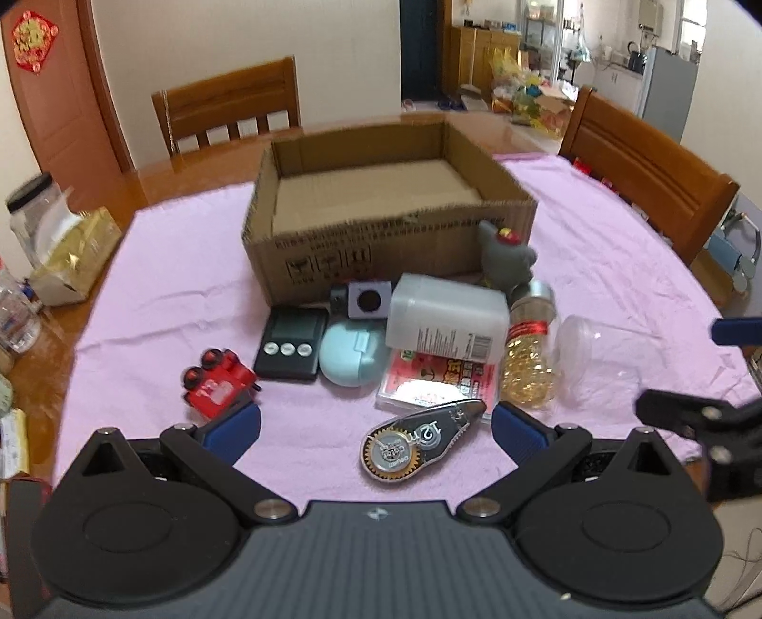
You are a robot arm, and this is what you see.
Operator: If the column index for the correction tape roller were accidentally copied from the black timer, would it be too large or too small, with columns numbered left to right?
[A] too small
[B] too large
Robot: [A] too small
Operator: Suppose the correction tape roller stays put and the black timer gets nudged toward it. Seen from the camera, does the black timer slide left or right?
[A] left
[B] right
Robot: [B] right
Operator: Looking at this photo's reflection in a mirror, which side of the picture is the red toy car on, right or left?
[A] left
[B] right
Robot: [B] right
